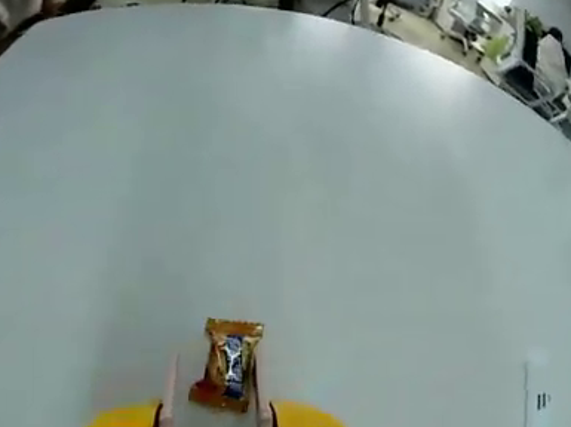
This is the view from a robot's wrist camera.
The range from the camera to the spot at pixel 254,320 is 14.8 centimeters.
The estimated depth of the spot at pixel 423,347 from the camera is 16.1 centimeters.
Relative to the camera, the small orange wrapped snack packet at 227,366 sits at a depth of 12.2 centimeters.
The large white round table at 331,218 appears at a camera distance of 19.3 centimeters.
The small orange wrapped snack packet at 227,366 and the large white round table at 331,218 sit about 10.9 centimeters from each other.
